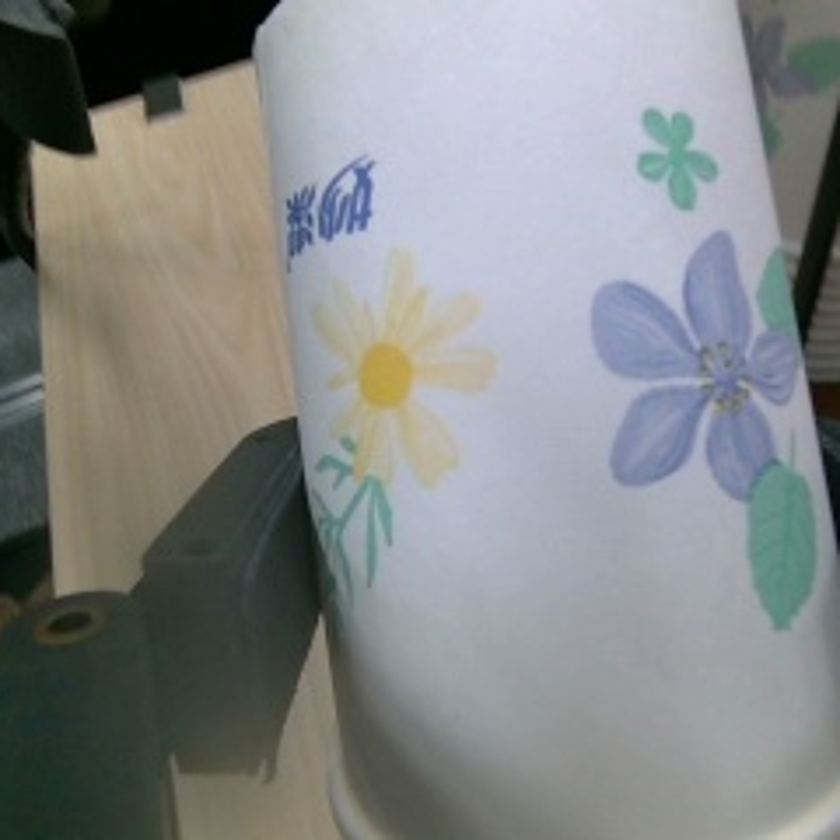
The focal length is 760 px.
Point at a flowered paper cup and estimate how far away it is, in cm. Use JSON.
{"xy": [596, 673], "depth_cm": 5.5}
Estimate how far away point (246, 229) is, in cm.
32.2
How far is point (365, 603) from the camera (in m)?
0.062
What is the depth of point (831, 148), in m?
0.146
